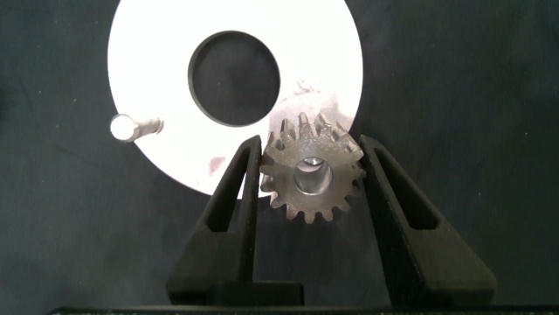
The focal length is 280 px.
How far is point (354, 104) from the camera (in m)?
0.154
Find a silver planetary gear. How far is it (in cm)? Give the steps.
Pixel: (312, 175)
Edge pixels: (263, 157), (359, 178)
Size in pixels = sqrt((359 - 263)^2 + (178 - 157)^2) = 98 px
True size: about 3.8 cm
Distance from the camera = focal length * true size / size in pixels = 280 * 3.8 / 98 = 10.9 cm
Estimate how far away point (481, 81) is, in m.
0.154
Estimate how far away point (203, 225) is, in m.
0.078
